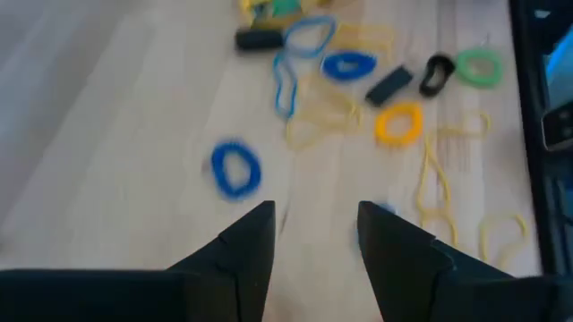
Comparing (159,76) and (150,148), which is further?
(159,76)

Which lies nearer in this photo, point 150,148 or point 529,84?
point 150,148

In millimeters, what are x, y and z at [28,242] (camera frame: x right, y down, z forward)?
(-223, 68, 245)

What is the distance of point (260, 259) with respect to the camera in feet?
0.252

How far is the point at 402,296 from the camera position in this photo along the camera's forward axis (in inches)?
2.86

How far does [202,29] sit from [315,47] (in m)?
0.135

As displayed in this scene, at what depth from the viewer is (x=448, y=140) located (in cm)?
29.9

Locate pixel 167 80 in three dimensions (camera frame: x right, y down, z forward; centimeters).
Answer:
(-13.1, -9.0, 31.3)

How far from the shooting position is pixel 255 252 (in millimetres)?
70

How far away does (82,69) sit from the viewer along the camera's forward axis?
1.031ft

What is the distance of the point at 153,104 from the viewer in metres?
0.301

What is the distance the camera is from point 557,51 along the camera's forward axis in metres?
0.345

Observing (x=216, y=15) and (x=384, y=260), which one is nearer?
(x=384, y=260)

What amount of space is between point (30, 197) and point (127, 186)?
85 millimetres

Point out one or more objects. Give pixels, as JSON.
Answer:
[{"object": "blue ring", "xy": [235, 168]}]

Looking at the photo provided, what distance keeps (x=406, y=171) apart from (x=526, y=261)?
129mm

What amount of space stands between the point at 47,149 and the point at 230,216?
19.3cm

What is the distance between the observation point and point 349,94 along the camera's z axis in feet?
1.034
